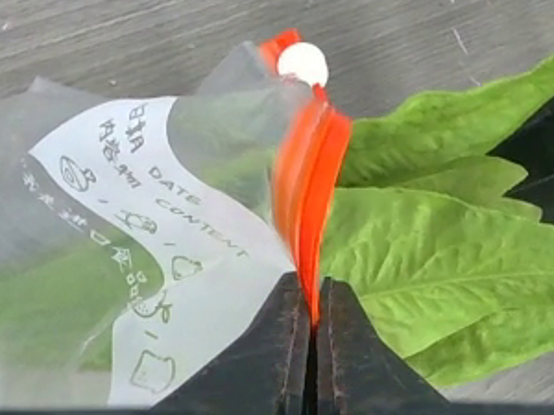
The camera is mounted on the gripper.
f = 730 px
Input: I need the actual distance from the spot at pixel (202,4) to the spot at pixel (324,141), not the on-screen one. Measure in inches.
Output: Roughly 10.6 in
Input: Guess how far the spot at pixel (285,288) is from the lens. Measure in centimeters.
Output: Roughly 13.9 cm
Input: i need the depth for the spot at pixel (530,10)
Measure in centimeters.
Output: Roughly 44.9 cm
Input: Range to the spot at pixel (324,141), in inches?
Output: Roughly 5.1 in
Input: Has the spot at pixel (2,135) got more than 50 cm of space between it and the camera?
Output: Nope
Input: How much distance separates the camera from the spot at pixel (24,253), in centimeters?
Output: Roughly 29.6 cm
